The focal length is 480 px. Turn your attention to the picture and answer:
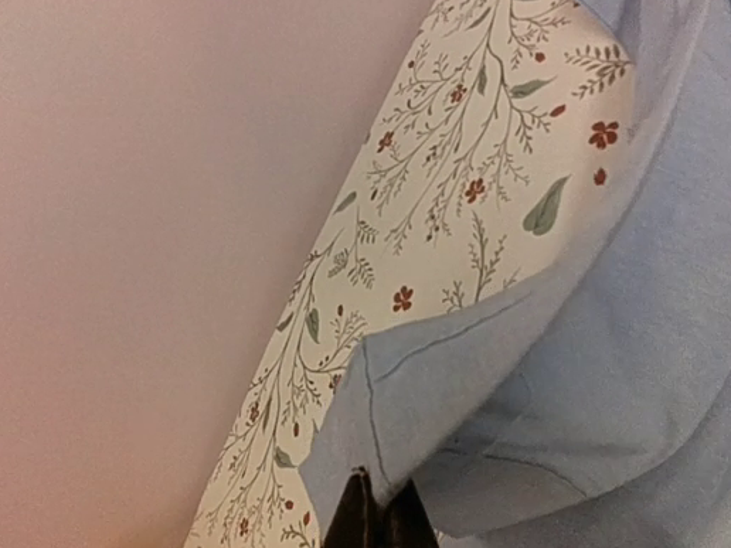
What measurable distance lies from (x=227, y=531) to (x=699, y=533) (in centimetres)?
34.7

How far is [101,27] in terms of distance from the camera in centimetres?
28.9

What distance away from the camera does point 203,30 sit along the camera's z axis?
1.072ft

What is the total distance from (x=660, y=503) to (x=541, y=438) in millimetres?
37

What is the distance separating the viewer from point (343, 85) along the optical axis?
393mm

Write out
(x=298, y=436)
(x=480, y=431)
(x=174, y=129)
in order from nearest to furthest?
(x=480, y=431)
(x=298, y=436)
(x=174, y=129)

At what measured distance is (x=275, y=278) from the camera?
1.322ft

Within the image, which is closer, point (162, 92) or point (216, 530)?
point (162, 92)

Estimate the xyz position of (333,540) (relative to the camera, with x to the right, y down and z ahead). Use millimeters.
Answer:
(-5, 43, 70)

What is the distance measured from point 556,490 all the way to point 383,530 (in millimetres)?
64

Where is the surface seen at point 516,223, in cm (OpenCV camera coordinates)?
(7.4, -2.4, 22.7)

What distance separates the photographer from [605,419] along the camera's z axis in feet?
0.356

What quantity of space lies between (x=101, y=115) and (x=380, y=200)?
21.8 cm

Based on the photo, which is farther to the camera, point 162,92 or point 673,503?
point 162,92

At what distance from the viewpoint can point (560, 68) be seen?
0.236 meters

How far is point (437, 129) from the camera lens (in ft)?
1.025

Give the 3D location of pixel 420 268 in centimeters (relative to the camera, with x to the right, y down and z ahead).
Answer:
(3.1, -0.3, 27.4)

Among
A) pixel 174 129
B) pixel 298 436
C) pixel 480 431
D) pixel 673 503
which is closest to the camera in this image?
pixel 673 503

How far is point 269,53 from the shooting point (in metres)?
0.357

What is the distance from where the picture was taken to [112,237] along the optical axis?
331 millimetres

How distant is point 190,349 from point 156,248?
0.088 m

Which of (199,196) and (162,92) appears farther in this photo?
(199,196)

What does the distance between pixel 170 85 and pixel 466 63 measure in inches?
8.68
